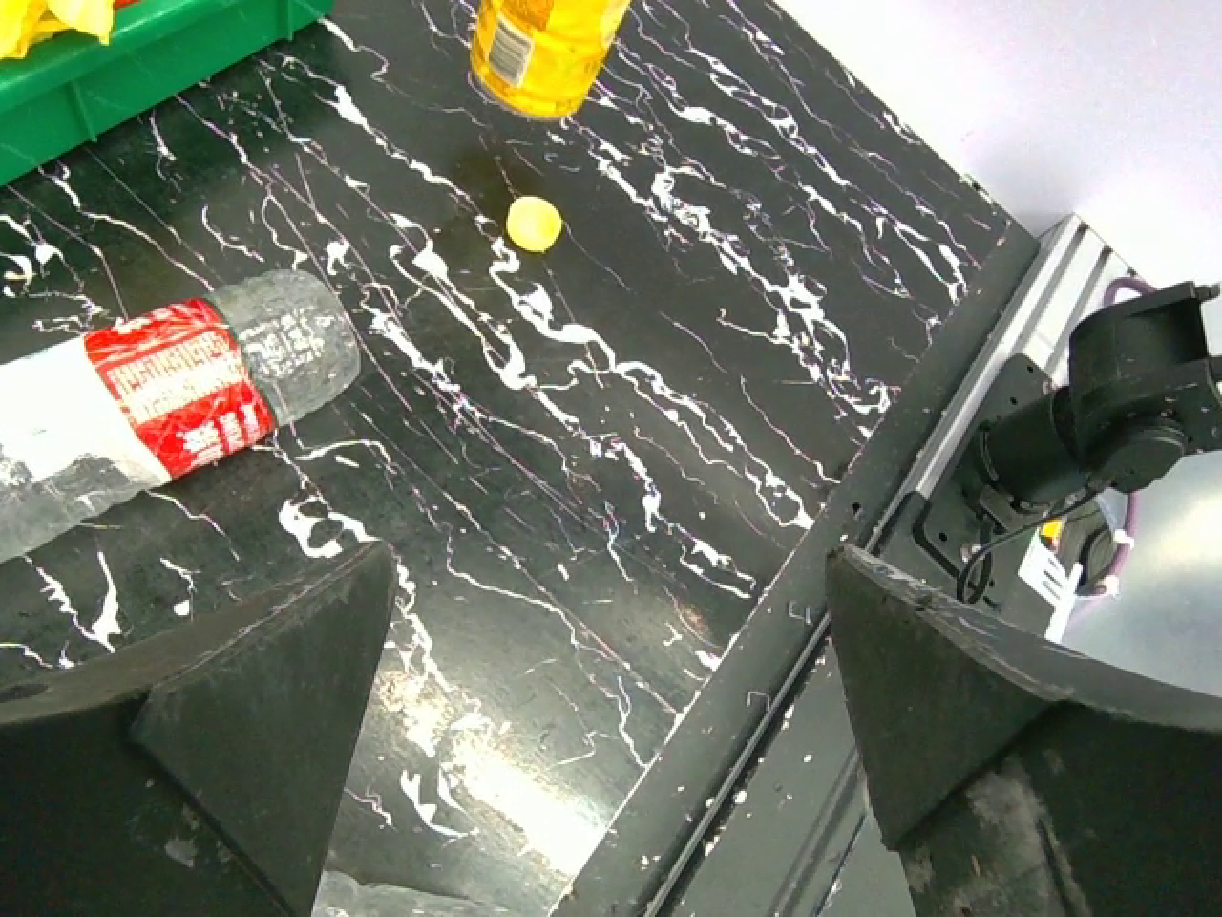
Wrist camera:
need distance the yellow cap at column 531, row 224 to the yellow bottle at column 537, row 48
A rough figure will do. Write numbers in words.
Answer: four inches
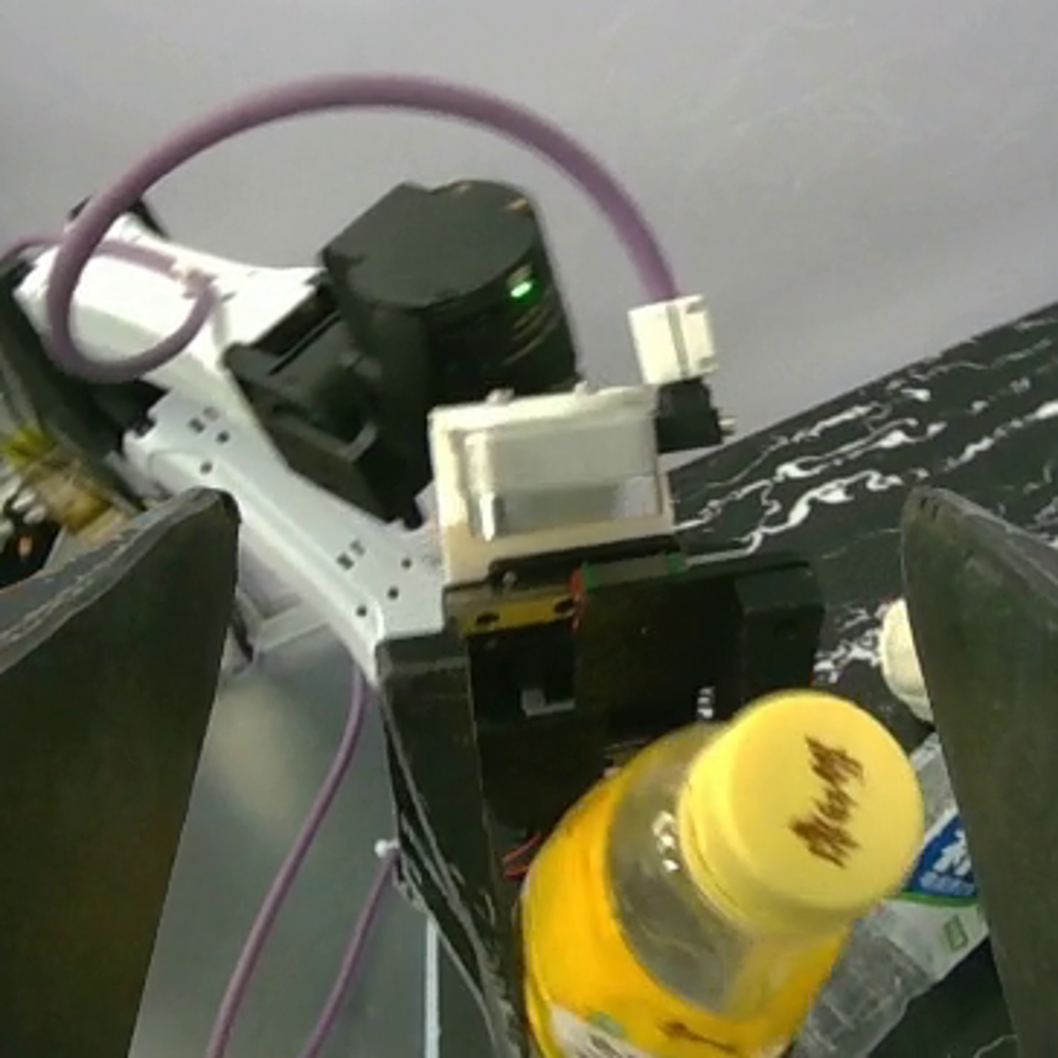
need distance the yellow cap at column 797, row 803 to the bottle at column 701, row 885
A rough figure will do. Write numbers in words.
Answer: one inch
